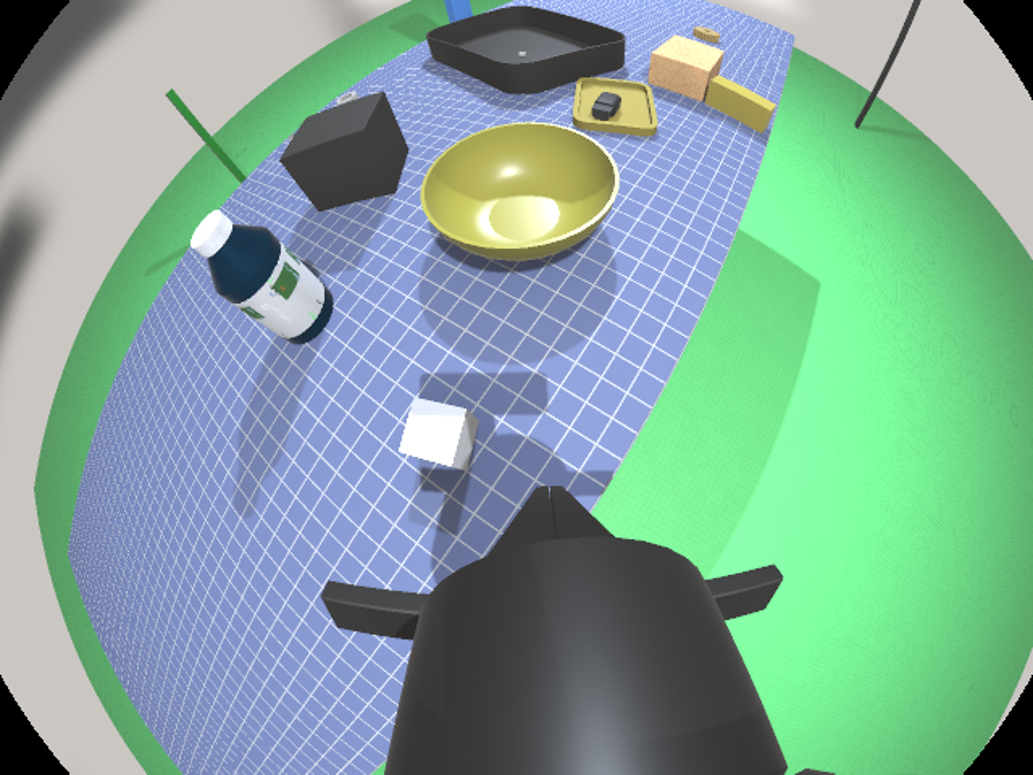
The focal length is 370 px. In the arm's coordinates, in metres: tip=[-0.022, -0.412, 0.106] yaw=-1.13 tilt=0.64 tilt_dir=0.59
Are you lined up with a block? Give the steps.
Block: pixel (439, 433)
Going straight down, the gripper lands at: (553, 493)
Error right in the image ≈ -0.063 m
Error up in the image ≈ 0.033 m
Image right, in the arm's axes = (cos(yaw), sin(yaw)) = (cos(-1.13), sin(-1.13)) = (0.427, -0.904)
Image up, in the arm's axes = (-sin(yaw), cos(yaw)) = (0.904, 0.427)
Move = error right * image right + error up * image up = -0.063 * (0.427, -0.904) + 0.033 * (0.904, 0.427) = (0.003, 0.071) m
New position = tip + move = (-0.022, -0.412) + (0.003, 0.071) = (-0.019, -0.341) m
Distance to move = sqrt(0.003^2 + 0.071^2) = 0.071 m
Lined up (within 0.02 m)? 0.071 >= 0.02, so no
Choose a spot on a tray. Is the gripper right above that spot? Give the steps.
Tray: pixel (628, 110)
Going straight down, the gripper lands at: (553, 493)
Error right in the image ≈ 0.105 m
Error up in the image ≈ 0.391 m
Image right, in the arm's axes = (cos(yaw), sin(yaw)) = (cos(-1.13), sin(-1.13)) = (0.427, -0.904)
Image up, in the arm's axes = (-sin(yaw), cos(yaw)) = (0.904, 0.427)
Move = error right * image right + error up * image up = 0.105 * (0.427, -0.904) + 0.391 * (0.904, 0.427) = (0.398, 0.072) m
New position = tip + move = (-0.022, -0.412) + (0.398, 0.072) = (0.376, -0.340) m
Distance to move = sqrt(0.398^2 + 0.072^2) = 0.404 m
Lined up (within 0.02 m)? 0.404 >= 0.02, so no
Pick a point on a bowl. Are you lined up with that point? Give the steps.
Bowl: pixel (520, 191)
Going straight down, the gripper lands at: (553, 493)
Error right in the image ≈ -0.019 m
Error up in the image ≈ 0.248 m
Image right, in the arm's axes = (cos(yaw), sin(yaw)) = (cos(-1.13), sin(-1.13)) = (0.427, -0.904)
Image up, in the arm's axes = (-sin(yaw), cos(yaw)) = (0.904, 0.427)
Move = error right * image right + error up * image up = -0.019 * (0.427, -0.904) + 0.248 * (0.904, 0.427) = (0.216, 0.123) m
New position = tip + move = (-0.022, -0.412) + (0.216, 0.123) = (0.194, -0.289) m
Distance to move = sqrt(0.216^2 + 0.123^2) = 0.249 m
Lined up (within 0.02 m)? 0.249 >= 0.02, so no
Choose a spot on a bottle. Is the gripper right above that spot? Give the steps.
Bottle: pixel (263, 278)
Going straight down, the gripper lands at: (553, 493)
Error right in the image ≈ -0.185 m
Error up in the image ≈ 0.127 m
Image right, in the arm's axes = (cos(yaw), sin(yaw)) = (cos(-1.13), sin(-1.13)) = (0.427, -0.904)
Image up, in the arm's axes = (-sin(yaw), cos(yaw)) = (0.904, 0.427)
Move = error right * image right + error up * image up = -0.185 * (0.427, -0.904) + 0.127 * (0.904, 0.427) = (0.036, 0.221) m
New position = tip + move = (-0.022, -0.412) + (0.036, 0.221) = (0.014, -0.191) m
Distance to move = sqrt(0.036^2 + 0.221^2) = 0.224 m
Lined up (within 0.02 m)? 0.224 >= 0.02, so no
